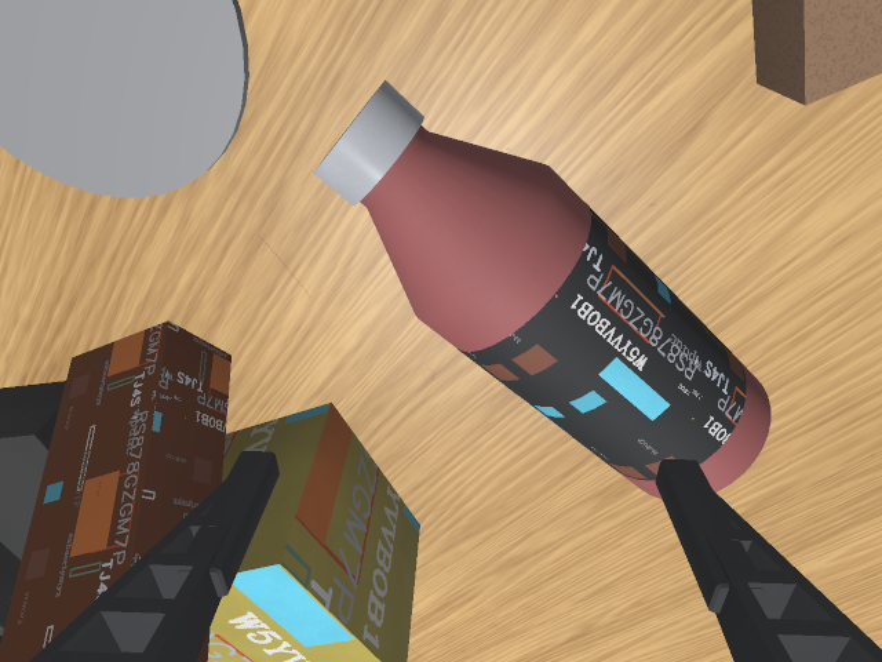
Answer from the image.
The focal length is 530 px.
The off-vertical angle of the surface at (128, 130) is 90°.
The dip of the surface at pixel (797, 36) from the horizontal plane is 89°.
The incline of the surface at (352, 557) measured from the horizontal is 90°.
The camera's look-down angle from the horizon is 55°.
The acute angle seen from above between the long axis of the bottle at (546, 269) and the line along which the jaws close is 43°.
